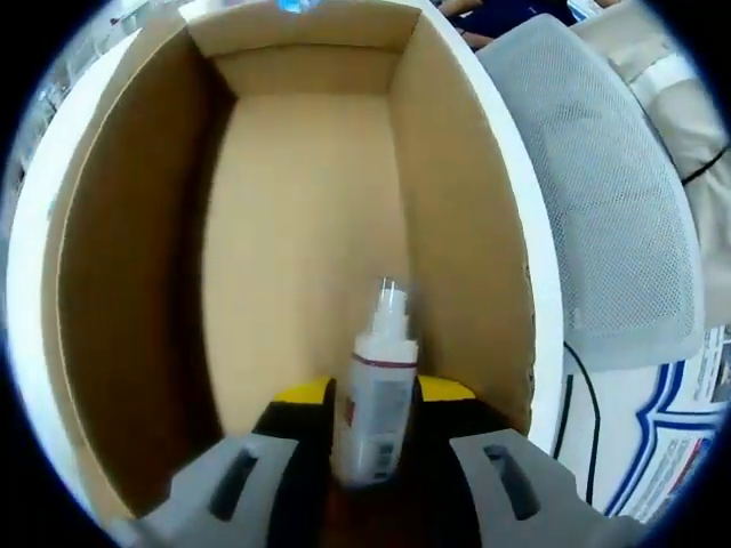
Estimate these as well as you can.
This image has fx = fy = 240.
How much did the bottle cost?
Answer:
Can't tell from the photo.
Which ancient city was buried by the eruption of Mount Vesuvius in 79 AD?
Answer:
Pompeii was buried by that eruption, along with nearby towns such as Herculaneum.
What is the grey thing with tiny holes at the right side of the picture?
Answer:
It is a curved, light grey mesh panel, possibly the back of a chair.
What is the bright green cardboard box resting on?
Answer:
The cardboard box is brown, not green, and it seems to rest on a white surface.
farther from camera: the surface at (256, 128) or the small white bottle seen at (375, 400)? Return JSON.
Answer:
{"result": "surface at (256, 128)"}
